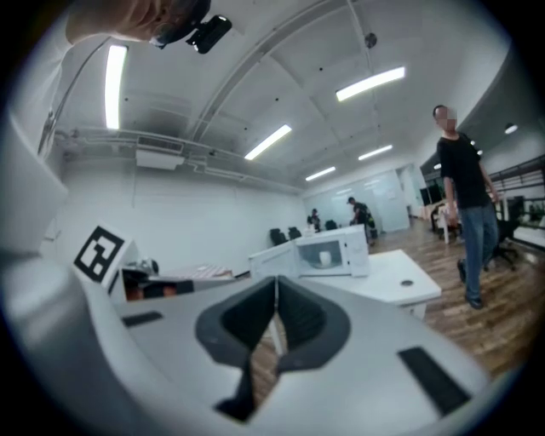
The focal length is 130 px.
**Question:** Compute the depth of the cup seen at column 324, row 259 in camera coordinates. Tell me briefly.
**Answer:** Looks like 0.78 m.

**Question:** What's the z-distance of the spot at column 320, row 281 from the camera? Tell me briefly.
**Answer:** Somewhere near 0.67 m.

**Question:** Which lies at a shorter distance from the camera: the spot at column 332, row 165 or the spot at column 261, row 153? Tell me briefly.
**Answer:** The spot at column 261, row 153, by the look of it.

